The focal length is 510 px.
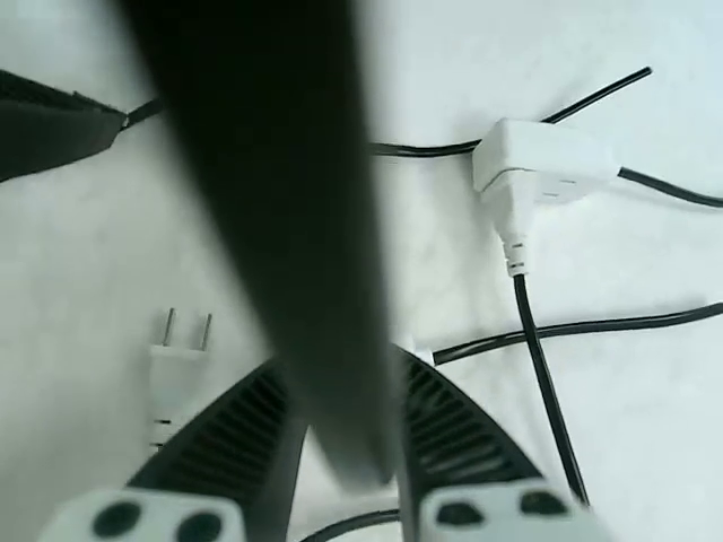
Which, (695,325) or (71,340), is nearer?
(71,340)

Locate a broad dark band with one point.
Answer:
(272, 169)

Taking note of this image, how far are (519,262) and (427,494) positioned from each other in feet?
0.399

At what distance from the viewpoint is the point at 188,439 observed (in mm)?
91

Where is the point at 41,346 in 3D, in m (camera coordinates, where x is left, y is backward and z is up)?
(0.108, -0.167, -0.024)

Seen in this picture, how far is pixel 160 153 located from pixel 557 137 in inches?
5.74

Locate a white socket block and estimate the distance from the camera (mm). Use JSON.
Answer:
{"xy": [542, 164], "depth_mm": 183}

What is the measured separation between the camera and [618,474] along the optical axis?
0.626 ft

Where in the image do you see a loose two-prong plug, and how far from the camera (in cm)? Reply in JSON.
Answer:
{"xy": [179, 378], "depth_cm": 17.2}

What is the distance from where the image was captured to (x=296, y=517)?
16.8cm

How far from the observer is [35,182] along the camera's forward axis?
17.9cm

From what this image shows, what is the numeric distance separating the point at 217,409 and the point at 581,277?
0.159 meters

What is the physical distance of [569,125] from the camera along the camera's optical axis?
0.224 metres

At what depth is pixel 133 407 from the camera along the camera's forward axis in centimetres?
16.7

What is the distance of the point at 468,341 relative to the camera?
19.2 cm

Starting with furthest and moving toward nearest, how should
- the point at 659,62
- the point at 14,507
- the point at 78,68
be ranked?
the point at 659,62 → the point at 78,68 → the point at 14,507

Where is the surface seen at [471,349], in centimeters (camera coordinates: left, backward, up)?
(-3.7, -18.9, -2.9)

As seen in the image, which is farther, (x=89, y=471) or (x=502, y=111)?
(x=502, y=111)

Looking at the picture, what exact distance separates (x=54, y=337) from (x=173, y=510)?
123 mm

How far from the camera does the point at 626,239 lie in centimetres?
21.4
